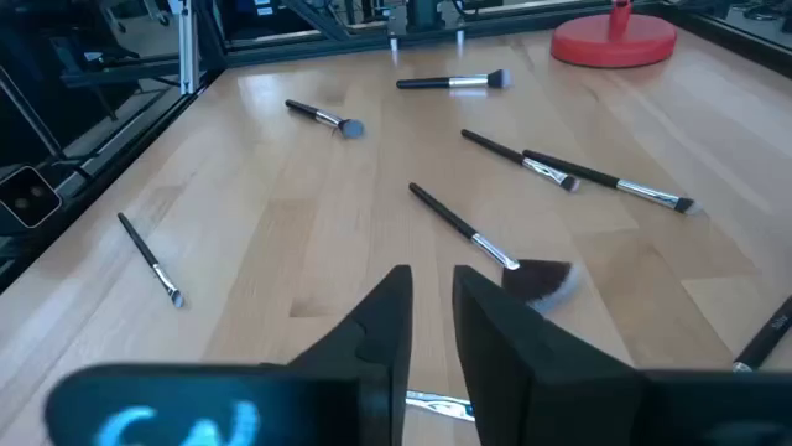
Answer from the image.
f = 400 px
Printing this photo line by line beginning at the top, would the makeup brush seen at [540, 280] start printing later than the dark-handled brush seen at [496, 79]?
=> yes
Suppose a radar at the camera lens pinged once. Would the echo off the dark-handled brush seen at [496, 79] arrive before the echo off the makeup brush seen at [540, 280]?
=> no
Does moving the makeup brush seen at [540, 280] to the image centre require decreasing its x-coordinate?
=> yes
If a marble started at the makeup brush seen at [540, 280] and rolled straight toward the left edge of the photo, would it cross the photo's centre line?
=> yes
